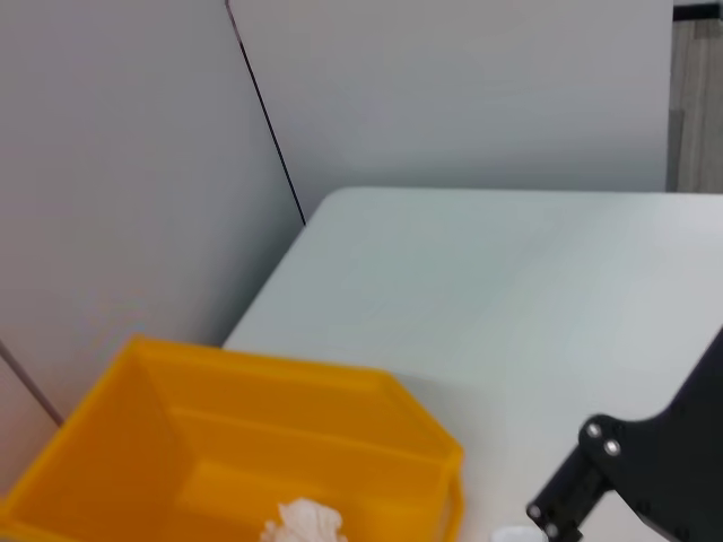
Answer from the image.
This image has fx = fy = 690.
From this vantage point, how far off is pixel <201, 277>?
It's roughly 25.0 inches from the lens.
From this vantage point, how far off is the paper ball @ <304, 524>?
It's roughly 15.7 inches from the lens.
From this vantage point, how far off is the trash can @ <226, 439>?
It's roughly 18.6 inches from the lens.
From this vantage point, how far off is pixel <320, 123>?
It's roughly 29.1 inches from the lens.
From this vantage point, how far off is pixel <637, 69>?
It's roughly 23.9 inches from the lens.
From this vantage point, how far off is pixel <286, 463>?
It's roughly 18.2 inches from the lens.
